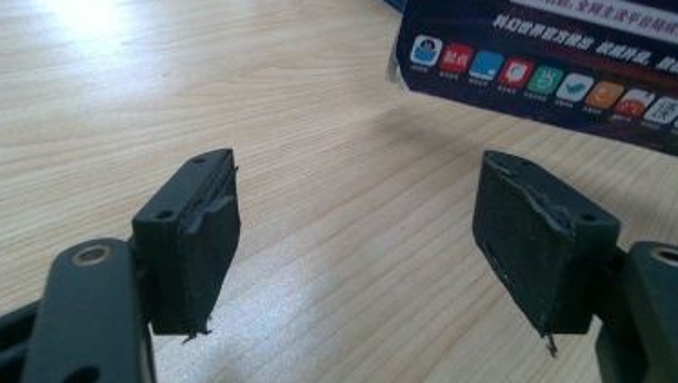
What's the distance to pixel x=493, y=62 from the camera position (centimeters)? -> Roughly 18.3 cm.
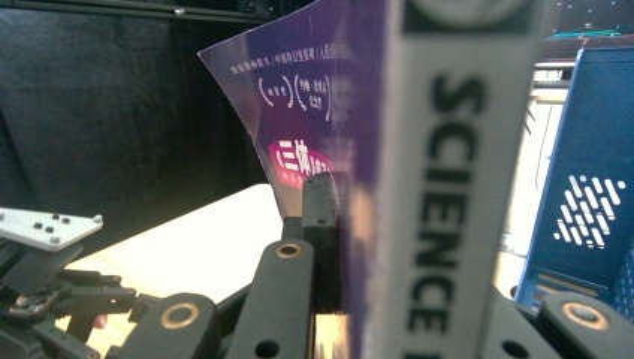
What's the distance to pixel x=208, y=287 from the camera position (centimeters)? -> Roughly 42.3 cm.
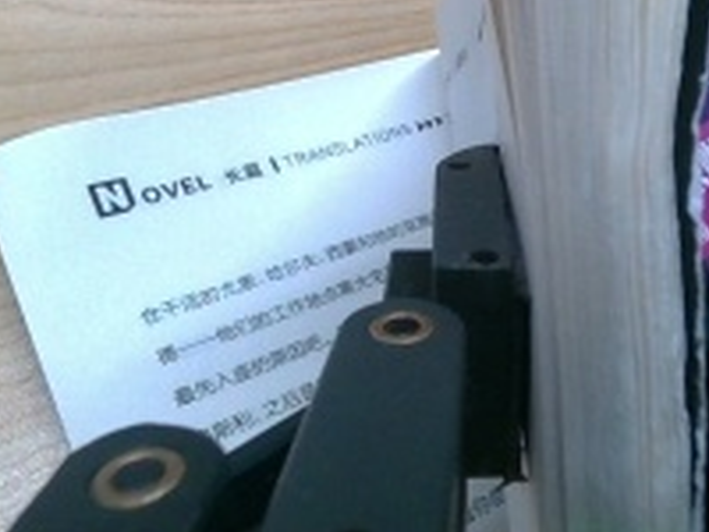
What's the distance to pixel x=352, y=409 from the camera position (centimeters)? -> Roughly 6.6 cm.
